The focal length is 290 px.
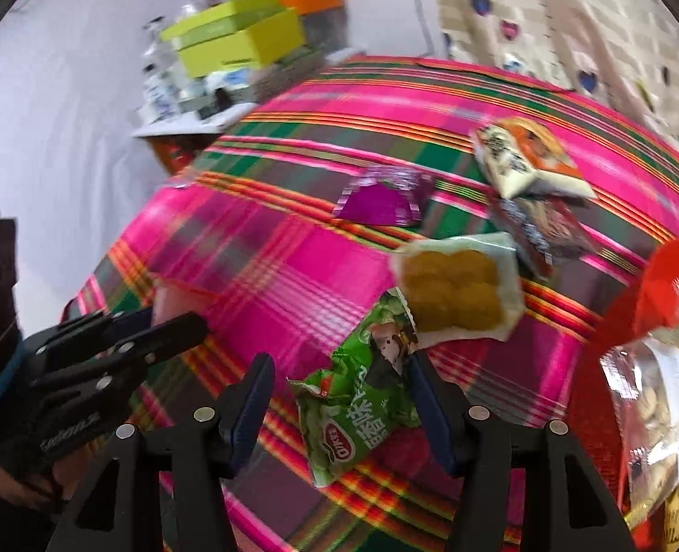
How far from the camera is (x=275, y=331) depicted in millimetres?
167

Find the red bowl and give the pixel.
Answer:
(618, 339)

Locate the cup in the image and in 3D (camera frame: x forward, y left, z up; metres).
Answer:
[174,300], at (0.137, 0.091, -0.013)

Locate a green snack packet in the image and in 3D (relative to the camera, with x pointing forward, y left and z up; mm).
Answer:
[364,413], at (107, -10, -56)

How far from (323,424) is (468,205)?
0.565 feet

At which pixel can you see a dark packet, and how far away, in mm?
[544,232], 129 mm

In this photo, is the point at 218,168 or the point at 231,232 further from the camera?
the point at 218,168

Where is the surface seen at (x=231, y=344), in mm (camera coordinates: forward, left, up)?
(169, 69, -43)

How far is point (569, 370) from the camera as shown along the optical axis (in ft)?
0.365

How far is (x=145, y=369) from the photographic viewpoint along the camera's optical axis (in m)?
0.109

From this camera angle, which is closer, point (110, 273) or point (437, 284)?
point (437, 284)

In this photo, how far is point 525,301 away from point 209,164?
1.188 feet

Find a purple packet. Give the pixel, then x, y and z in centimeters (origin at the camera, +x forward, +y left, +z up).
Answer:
[377, 200], at (17.5, -2.4, 4.8)

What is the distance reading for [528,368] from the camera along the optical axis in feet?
0.394

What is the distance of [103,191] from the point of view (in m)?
0.785

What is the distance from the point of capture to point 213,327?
179mm

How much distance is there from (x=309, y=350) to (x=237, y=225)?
0.441 ft

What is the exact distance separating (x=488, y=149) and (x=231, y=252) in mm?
208

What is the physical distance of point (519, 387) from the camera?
0.116 m

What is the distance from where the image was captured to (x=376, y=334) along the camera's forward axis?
118 mm

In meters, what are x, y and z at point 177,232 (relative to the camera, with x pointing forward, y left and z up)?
(0.252, 0.163, 0.045)
